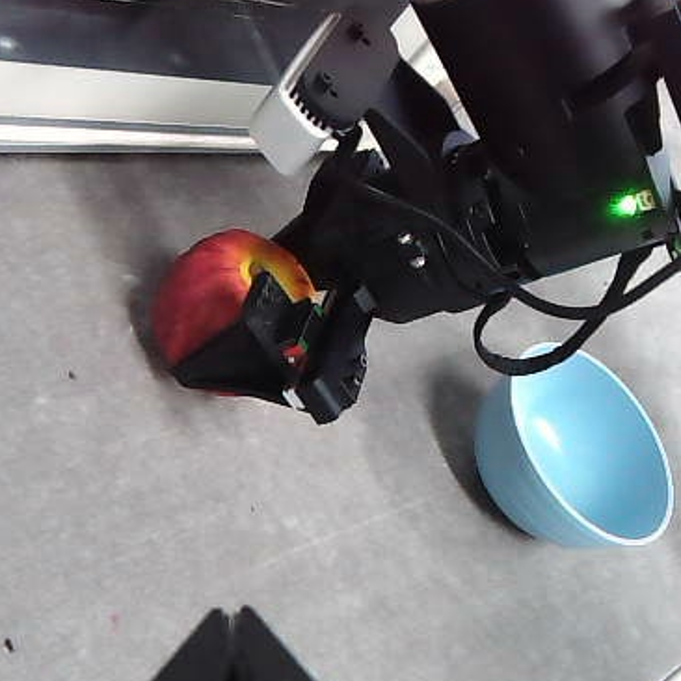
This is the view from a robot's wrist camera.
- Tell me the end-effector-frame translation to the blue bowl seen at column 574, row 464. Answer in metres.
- right 0.206 metres / down 0.131 metres / forward 0.372 metres
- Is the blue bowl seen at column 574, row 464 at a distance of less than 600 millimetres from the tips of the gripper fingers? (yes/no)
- yes
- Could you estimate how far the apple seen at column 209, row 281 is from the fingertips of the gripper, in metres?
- 0.259 metres
